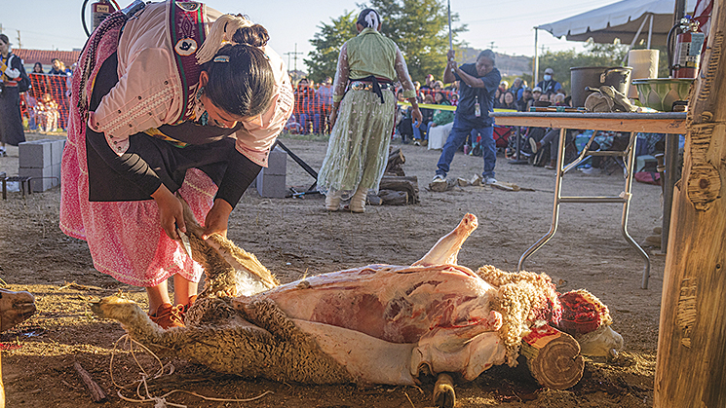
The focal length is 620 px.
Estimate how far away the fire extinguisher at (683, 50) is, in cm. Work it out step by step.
Edge pixels: (686, 15), (686, 77)
True size ~ 34.3 cm
Apparent size = 77 - 15 = 62 px
Distance = focal length * true size / apparent size = 620 * 34.3 / 62 = 343.0 cm
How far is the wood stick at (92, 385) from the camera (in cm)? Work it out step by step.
Edge pixels: (74, 361), (102, 402)
True size ~ 20.6 cm
Apparent size = sqrt((102 - 74)**2 + (402 - 361)**2) = 50 px
Distance = focal length * true size / apparent size = 620 * 20.6 / 50 = 255.4 cm
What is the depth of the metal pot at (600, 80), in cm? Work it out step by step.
Edge pixels: (571, 86), (629, 84)
True size ~ 33.9 cm
Apparent size = sqrt((629 - 571)**2 + (86 - 84)**2) = 58 px
Distance = focal length * true size / apparent size = 620 * 33.9 / 58 = 362.4 cm
